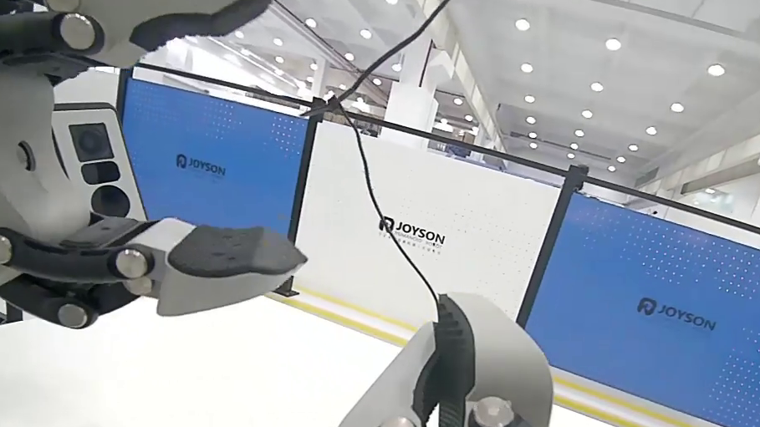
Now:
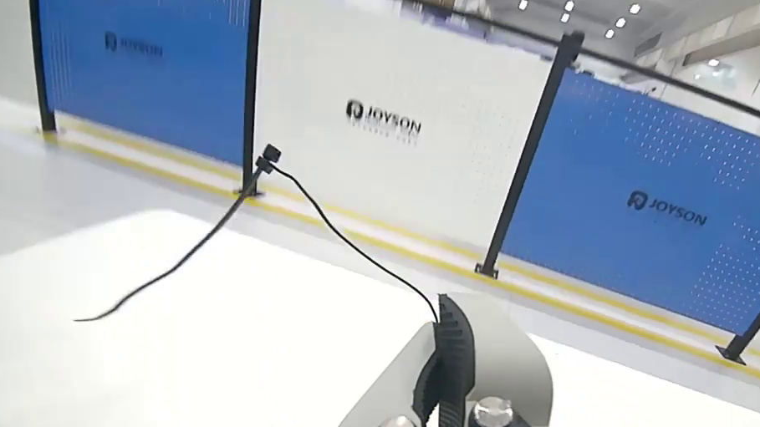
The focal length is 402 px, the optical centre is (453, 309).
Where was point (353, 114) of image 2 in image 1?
[384, 228]
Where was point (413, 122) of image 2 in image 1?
[437, 235]
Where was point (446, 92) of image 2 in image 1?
[468, 210]
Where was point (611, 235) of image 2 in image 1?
[625, 341]
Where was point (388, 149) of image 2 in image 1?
[413, 258]
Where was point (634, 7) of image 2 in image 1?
[632, 147]
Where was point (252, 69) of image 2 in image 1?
[300, 189]
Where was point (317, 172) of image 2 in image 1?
[346, 278]
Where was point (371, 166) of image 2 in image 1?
[396, 273]
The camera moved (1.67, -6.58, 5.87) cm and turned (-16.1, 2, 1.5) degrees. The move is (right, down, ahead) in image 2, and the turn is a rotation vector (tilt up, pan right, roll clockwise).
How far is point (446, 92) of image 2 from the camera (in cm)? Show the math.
Same point in image 1: (468, 210)
Lens distortion: too large to triangulate
Estimated depth ≈ 188.9 cm
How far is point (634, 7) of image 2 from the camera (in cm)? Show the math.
Same point in image 1: (632, 147)
Lens distortion: too large to triangulate
Estimated depth ≈ 527.4 cm
